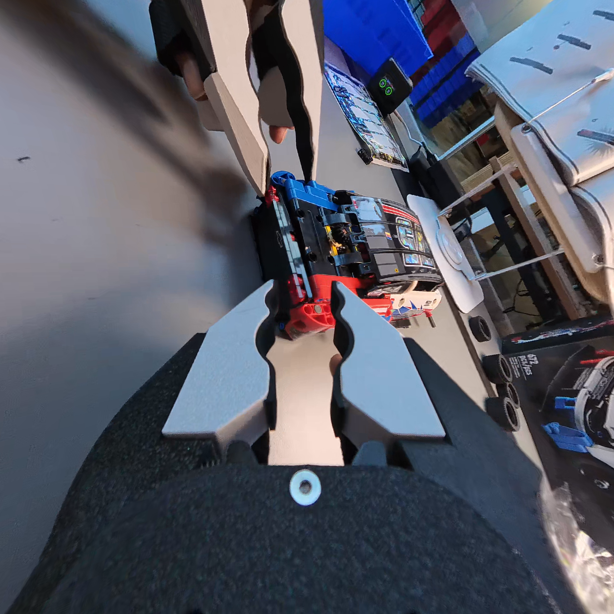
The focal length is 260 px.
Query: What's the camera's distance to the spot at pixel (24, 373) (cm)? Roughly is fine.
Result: 10 cm.
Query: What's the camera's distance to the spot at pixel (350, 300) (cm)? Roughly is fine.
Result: 11 cm.
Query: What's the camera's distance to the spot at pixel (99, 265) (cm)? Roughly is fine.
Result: 13 cm.
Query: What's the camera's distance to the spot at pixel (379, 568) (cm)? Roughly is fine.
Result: 4 cm.
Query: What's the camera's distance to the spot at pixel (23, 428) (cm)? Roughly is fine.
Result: 10 cm.
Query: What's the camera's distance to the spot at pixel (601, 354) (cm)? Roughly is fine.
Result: 37 cm.
